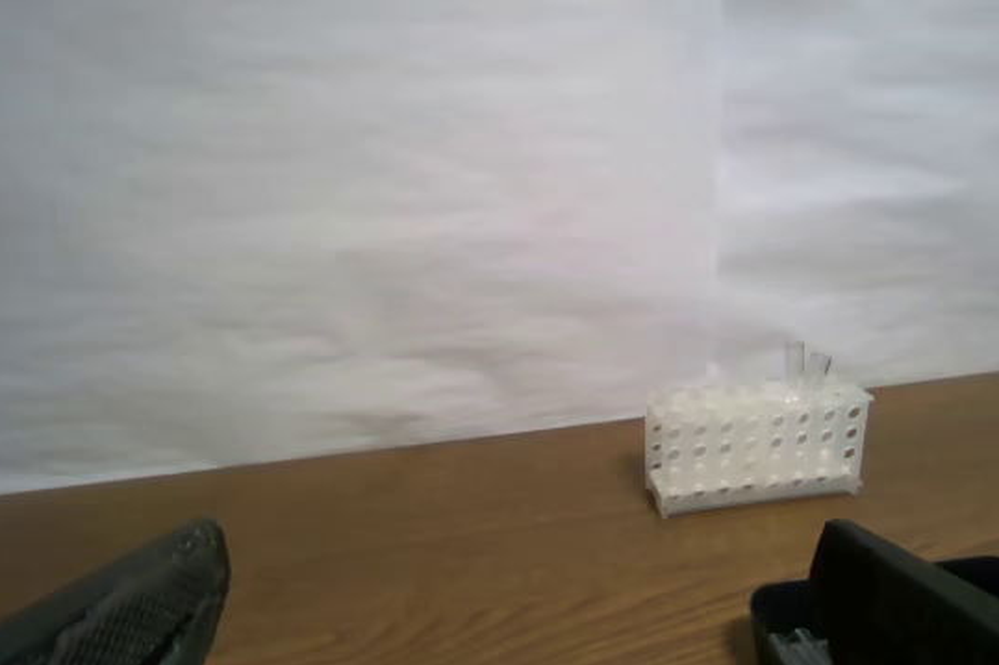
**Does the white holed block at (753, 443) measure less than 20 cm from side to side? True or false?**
true

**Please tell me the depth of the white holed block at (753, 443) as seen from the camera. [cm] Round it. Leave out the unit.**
51

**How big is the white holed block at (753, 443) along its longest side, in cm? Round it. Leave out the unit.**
19

